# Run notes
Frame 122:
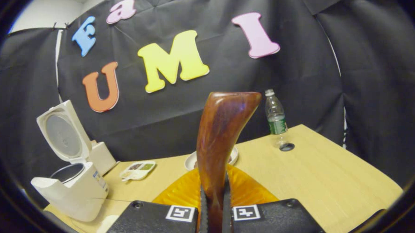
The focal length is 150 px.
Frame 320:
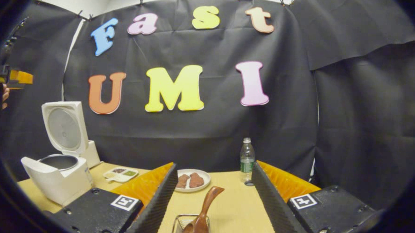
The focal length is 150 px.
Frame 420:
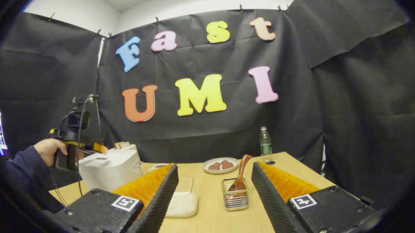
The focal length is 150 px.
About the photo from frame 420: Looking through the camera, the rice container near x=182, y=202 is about 17.0 in away.
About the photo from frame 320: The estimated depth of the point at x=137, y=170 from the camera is 29.0 in.
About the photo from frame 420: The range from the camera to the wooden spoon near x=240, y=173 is 18.5 in.
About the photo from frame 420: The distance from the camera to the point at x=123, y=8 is 53.2 in.
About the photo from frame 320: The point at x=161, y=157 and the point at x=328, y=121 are 42.3 in apart.
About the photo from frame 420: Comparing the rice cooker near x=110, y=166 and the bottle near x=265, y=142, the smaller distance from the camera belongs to the rice cooker.
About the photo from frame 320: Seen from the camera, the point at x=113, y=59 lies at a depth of 32.1 in.
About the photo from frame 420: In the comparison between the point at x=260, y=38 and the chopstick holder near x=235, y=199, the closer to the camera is the chopstick holder near x=235, y=199.
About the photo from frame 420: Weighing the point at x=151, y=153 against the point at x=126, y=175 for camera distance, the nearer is the point at x=126, y=175.
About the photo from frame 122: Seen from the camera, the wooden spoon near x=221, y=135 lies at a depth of 3.2 in.
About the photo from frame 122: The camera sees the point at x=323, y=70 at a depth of 24.1 in.
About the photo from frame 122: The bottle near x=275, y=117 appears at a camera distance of 18.3 in.
